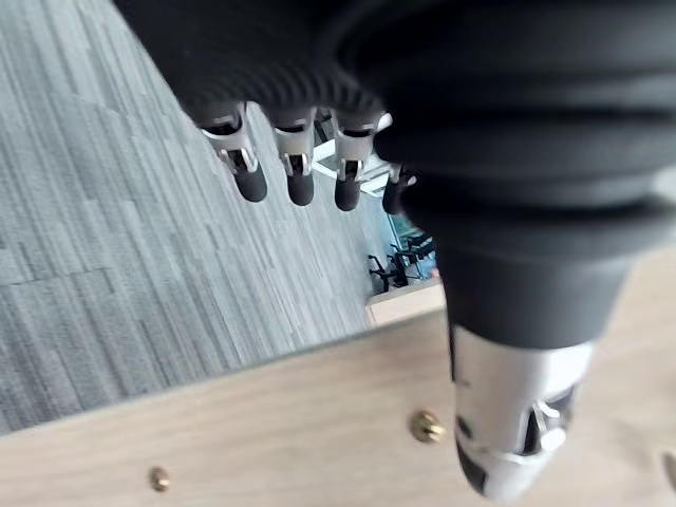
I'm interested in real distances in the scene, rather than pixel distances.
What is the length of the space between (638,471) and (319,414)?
0.318 ft

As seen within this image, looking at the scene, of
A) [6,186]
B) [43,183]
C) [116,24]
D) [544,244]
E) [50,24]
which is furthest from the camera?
[116,24]

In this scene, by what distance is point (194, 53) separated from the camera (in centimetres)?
6.3

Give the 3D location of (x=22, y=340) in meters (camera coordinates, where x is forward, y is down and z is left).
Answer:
(0.551, 0.137, 0.563)

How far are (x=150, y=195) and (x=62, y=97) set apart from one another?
29.0 centimetres

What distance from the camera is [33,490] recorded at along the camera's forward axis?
113 mm

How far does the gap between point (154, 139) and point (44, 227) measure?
49.9 centimetres

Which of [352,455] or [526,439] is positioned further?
[352,455]

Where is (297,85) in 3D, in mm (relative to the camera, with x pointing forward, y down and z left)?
(65, -36, 10)

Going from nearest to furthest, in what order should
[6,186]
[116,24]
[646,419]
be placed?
[646,419] → [6,186] → [116,24]

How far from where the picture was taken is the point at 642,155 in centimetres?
4.2

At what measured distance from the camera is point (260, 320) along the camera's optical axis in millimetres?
1230

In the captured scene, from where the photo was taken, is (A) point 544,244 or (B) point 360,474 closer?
(A) point 544,244

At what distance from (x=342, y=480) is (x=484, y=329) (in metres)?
0.07

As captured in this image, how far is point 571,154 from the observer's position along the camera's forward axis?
42mm

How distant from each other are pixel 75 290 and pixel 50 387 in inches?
7.57

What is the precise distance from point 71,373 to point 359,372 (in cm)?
75.1

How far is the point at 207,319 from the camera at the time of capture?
0.98 meters

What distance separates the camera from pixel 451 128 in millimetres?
47

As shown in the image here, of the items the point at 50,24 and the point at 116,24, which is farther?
the point at 116,24

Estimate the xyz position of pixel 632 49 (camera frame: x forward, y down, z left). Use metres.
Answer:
(0.035, -0.024, -0.032)

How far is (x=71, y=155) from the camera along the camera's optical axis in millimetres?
749

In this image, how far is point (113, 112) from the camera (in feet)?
2.98
